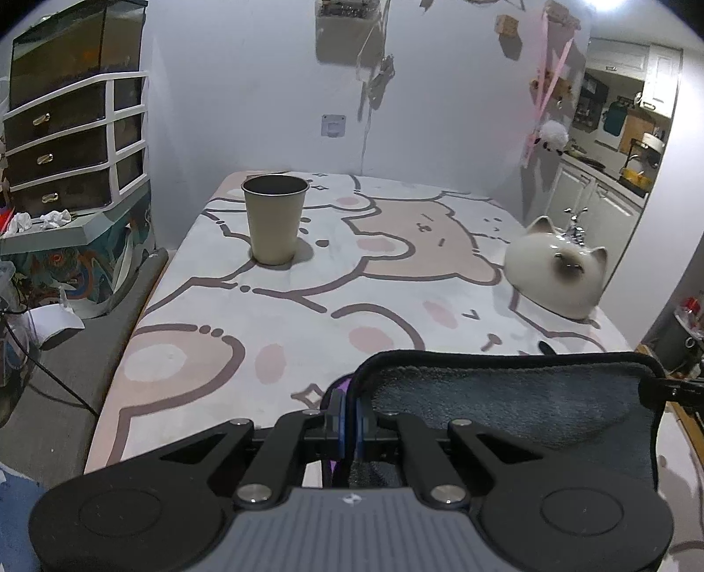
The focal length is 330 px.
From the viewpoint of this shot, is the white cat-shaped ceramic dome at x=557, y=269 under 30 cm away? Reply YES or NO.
NO
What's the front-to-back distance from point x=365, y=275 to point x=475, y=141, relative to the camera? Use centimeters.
29 cm
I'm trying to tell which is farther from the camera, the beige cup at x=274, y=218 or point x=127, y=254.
point x=127, y=254
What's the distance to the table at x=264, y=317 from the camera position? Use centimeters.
35 cm
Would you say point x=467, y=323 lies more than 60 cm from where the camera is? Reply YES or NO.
NO
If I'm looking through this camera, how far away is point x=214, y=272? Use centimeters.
39 cm
